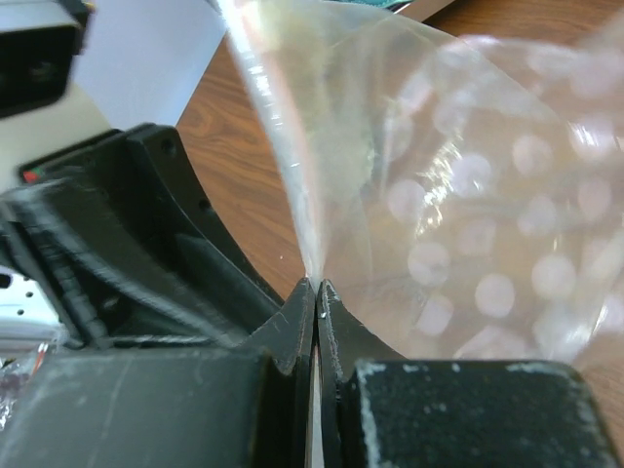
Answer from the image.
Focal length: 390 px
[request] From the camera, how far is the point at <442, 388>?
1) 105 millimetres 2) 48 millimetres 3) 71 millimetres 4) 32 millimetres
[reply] 4
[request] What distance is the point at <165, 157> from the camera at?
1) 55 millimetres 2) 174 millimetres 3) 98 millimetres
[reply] 2
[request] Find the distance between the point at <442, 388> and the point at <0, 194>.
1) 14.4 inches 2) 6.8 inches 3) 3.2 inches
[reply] 2
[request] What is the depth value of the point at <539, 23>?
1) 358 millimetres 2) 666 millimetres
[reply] 1
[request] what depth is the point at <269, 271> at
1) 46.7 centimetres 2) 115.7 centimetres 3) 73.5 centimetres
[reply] 1
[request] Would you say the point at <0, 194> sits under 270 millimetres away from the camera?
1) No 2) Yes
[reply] 2
